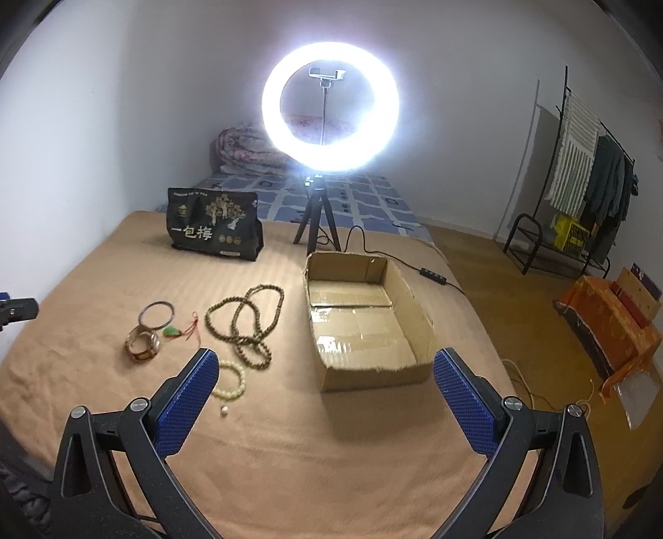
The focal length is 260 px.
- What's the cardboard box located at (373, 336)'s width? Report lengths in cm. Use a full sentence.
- The span of the cardboard box located at (373, 336) from edge to edge is 18.3 cm.
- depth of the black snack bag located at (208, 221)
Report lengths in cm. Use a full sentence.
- Relative to the camera, the black snack bag located at (208, 221) sits at a depth of 51.2 cm.
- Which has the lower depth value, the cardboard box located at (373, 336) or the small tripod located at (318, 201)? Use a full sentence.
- For the cardboard box located at (373, 336) versus the small tripod located at (318, 201), closer to the camera is the cardboard box.
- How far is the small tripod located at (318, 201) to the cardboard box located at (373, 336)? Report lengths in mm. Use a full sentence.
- Taking depth into account, the small tripod located at (318, 201) and the cardboard box located at (373, 336) are 289 mm apart.
